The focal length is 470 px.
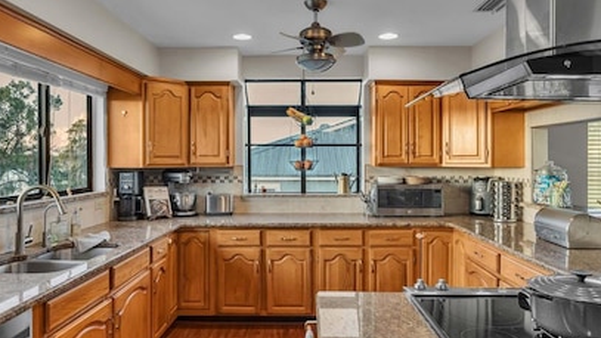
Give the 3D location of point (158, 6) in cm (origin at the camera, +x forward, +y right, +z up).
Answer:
(340, -102, 117)

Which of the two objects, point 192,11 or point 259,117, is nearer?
point 192,11

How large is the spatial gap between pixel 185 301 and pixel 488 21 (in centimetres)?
343

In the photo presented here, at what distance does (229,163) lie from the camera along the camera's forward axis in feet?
14.7

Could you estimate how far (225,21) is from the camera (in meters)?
3.74

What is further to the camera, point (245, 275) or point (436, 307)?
point (245, 275)

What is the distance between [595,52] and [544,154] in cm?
284

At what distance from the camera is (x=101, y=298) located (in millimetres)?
2452

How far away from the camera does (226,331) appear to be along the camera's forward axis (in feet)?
13.2

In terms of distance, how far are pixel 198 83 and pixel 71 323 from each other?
2.83m

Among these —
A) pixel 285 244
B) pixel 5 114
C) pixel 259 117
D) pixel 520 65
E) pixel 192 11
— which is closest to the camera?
pixel 520 65

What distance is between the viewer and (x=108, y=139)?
4.18 m

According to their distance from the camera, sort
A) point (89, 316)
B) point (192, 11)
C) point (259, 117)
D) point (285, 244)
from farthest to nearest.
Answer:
point (259, 117)
point (285, 244)
point (192, 11)
point (89, 316)

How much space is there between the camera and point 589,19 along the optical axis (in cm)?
160

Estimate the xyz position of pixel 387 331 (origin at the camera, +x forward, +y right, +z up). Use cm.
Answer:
(142, 26, -48)

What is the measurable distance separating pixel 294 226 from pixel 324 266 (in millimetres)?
432

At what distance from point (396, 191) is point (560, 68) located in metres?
2.96

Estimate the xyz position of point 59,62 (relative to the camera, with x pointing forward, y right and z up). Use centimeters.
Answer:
(283, -145, 64)

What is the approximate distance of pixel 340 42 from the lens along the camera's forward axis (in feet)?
10.2

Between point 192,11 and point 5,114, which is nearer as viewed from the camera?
point 5,114

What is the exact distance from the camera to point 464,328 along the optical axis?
1439mm

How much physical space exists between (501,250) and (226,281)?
225cm

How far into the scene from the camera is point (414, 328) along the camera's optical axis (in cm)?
144
